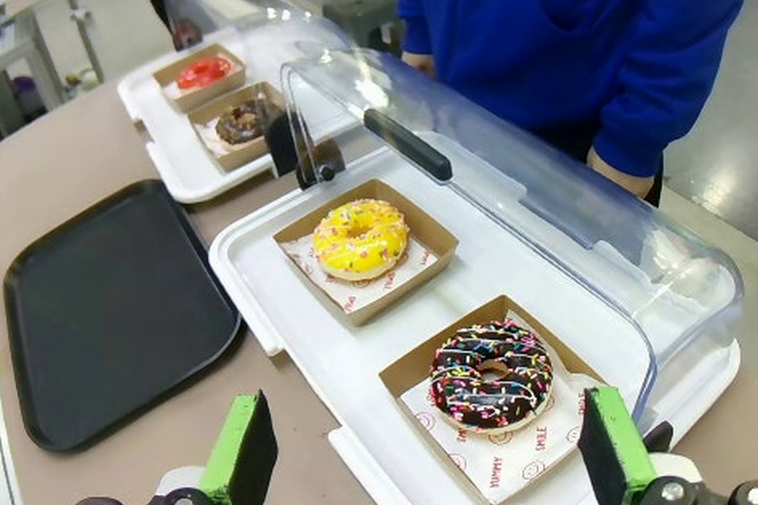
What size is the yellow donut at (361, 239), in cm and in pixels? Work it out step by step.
Physical size: about 9.1 cm
Opposite edges: (320, 261), (403, 219)
Apparent size = sqrt((403 - 320)^2 + (261 - 219)^2) = 93 px
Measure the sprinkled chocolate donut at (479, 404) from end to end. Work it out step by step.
Physical size: about 9.1 cm
Opposite edges: (432, 381), (552, 371)
Apparent size = sqrt((552 - 432)^2 + (381 - 371)^2) = 120 px
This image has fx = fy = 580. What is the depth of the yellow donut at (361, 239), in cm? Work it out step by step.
Depth = focal length * physical size / apparent size = 580 * 9.1 / 93 = 56.8 cm
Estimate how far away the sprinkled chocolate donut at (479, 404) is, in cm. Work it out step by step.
Depth = focal length * physical size / apparent size = 580 * 9.1 / 120 = 44.0 cm
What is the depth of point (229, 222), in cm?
63.5
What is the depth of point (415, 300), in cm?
53.1
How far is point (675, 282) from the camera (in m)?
0.32
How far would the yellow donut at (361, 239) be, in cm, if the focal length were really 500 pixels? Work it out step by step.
Depth = focal length * physical size / apparent size = 500 * 9.1 / 93 = 48.9 cm
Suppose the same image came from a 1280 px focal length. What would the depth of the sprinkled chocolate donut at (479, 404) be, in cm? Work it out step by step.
Depth = focal length * physical size / apparent size = 1280 * 9.1 / 120 = 97.1 cm
